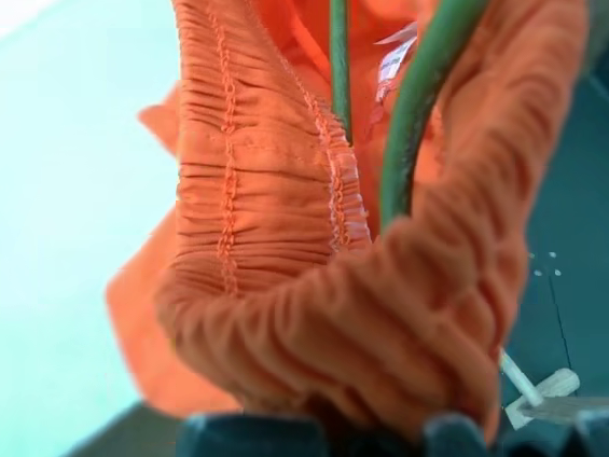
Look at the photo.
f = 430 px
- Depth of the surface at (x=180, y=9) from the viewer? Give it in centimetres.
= 16.2
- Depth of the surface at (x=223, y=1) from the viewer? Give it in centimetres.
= 17.1
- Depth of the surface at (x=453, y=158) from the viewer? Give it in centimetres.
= 9.0
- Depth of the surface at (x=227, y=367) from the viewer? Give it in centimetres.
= 8.8
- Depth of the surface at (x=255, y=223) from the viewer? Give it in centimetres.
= 13.8
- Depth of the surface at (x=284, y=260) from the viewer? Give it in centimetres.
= 13.6
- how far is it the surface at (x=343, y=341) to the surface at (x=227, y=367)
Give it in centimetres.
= 2.5
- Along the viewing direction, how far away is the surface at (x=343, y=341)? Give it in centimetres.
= 8.2
